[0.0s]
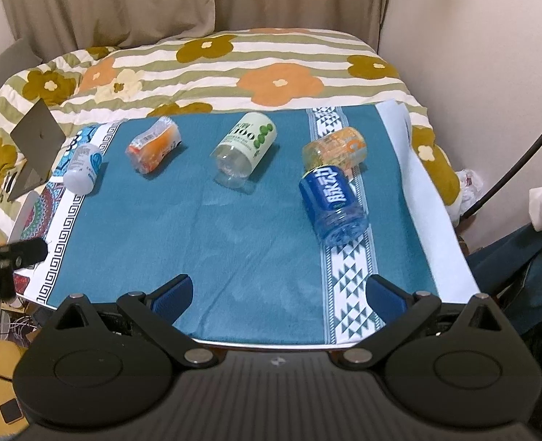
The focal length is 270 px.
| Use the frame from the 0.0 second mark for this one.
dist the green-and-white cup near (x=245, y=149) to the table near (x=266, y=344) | 24.4 cm |
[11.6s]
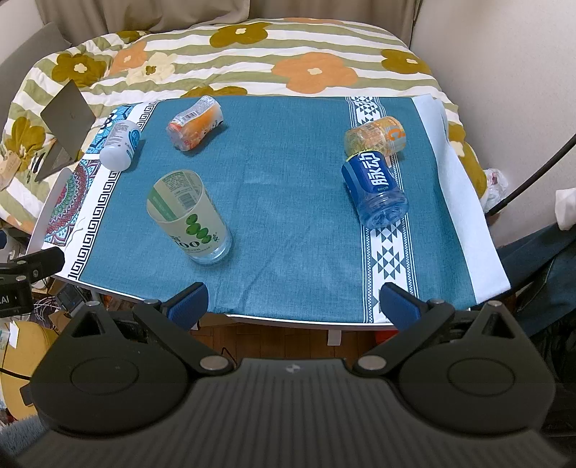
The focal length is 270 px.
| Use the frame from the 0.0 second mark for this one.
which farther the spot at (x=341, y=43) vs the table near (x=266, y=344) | the spot at (x=341, y=43) |
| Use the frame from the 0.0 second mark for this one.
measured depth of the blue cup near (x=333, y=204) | 30.1 cm |
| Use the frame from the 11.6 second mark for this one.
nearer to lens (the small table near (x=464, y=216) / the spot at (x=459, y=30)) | the small table near (x=464, y=216) |
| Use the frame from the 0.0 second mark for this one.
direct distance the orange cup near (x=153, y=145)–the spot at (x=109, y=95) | 82.2 cm |
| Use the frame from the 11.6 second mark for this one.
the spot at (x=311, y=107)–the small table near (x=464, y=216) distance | 31.8 cm |
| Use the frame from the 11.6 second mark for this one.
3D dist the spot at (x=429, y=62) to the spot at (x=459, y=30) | 29.0 cm |
